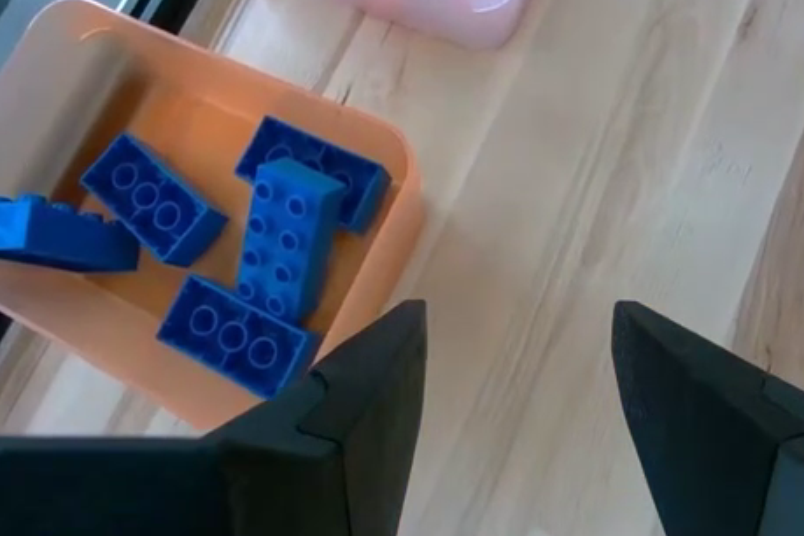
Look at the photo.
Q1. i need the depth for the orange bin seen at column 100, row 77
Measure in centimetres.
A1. about 28 cm

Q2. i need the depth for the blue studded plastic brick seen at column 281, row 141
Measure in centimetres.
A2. about 27 cm

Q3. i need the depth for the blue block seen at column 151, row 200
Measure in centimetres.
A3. about 27 cm

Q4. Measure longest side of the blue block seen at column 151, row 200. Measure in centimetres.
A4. about 7 cm

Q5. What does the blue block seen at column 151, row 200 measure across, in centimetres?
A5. about 3 cm

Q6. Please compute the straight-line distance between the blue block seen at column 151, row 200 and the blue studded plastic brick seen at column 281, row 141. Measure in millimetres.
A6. about 70 mm

